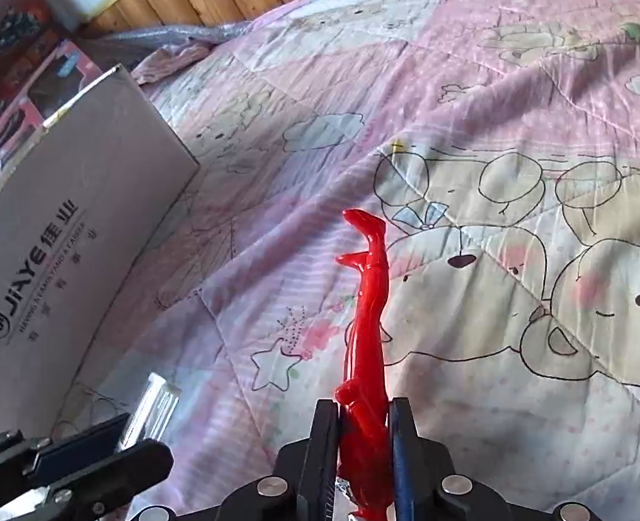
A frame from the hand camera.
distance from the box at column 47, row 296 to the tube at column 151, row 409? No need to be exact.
The tube at column 151, row 409 lies at a distance from the box at column 47, row 296 of about 6 inches.

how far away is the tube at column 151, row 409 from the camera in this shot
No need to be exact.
The depth of the tube at column 151, row 409 is 5 inches.

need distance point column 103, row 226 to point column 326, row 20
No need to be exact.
The Euclidean distance from point column 103, row 226 to point column 326, row 20 measures 16 inches.

